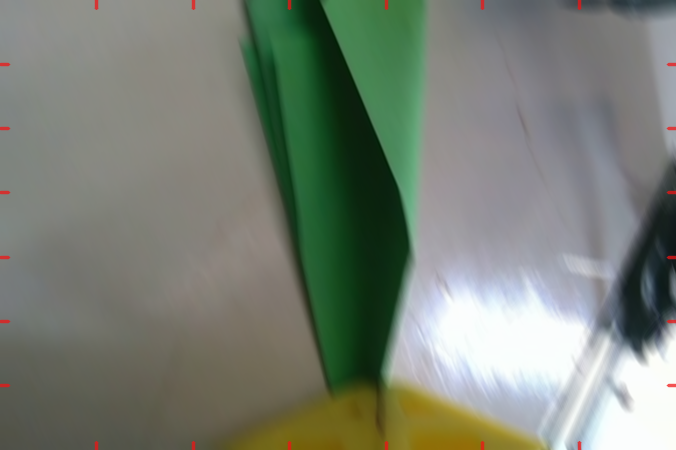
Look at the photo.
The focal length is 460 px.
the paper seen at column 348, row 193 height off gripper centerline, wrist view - 43mm up
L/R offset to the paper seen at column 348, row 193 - 6mm left
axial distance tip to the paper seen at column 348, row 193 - 9mm
